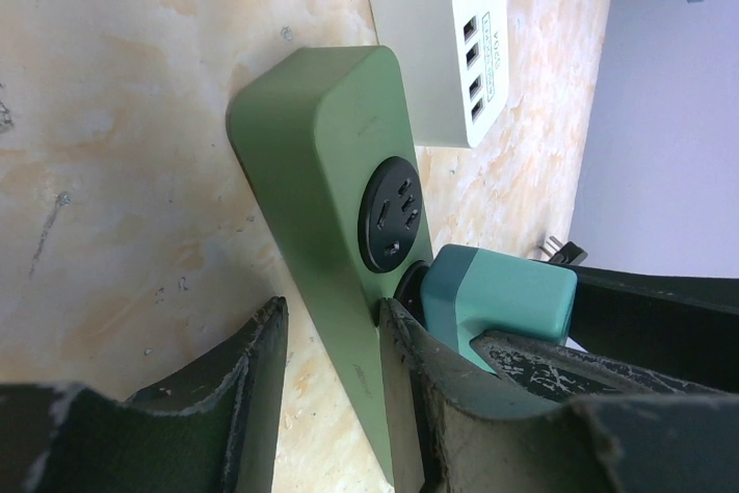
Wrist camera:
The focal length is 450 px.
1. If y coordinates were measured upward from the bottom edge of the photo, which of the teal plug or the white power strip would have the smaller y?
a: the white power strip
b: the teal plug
b
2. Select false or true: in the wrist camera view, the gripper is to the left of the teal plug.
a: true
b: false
a
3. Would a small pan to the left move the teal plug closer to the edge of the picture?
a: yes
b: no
a
